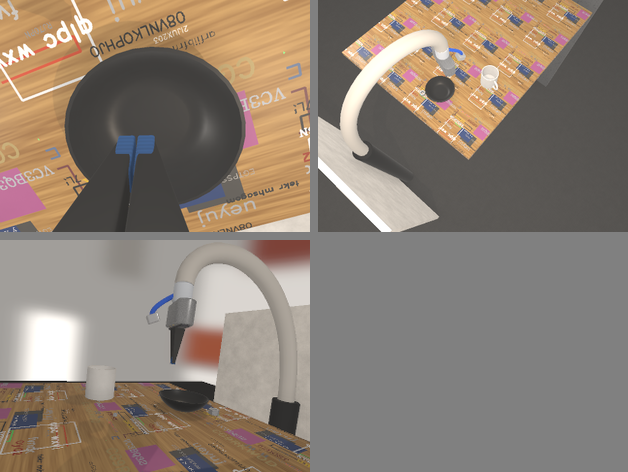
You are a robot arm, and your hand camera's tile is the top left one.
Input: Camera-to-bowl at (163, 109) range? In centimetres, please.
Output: 25.0 cm.
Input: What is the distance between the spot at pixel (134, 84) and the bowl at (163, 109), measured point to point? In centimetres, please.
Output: 3.5 cm.
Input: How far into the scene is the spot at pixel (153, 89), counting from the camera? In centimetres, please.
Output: 24.2 cm.
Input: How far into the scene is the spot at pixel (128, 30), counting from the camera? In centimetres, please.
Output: 22.6 cm.
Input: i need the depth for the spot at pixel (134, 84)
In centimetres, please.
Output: 24.0 cm.
